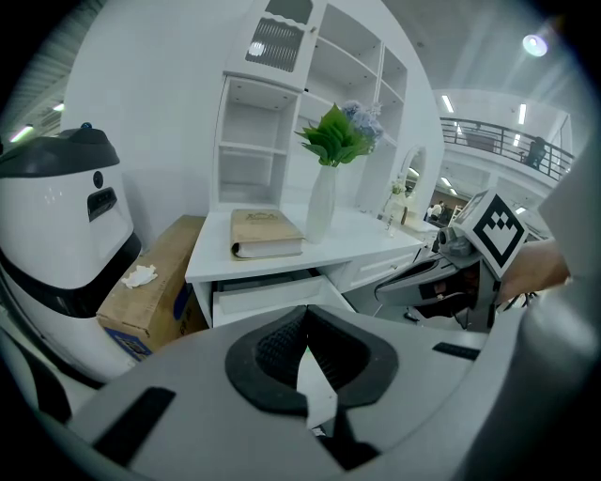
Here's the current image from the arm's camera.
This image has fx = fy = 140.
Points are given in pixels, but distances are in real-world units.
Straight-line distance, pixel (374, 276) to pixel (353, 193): 76 centimeters.
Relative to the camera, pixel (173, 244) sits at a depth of 39 centimeters.
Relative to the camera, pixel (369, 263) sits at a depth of 46 centimeters.
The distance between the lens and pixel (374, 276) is 54 centimeters.
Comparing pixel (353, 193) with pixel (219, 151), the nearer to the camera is pixel (219, 151).
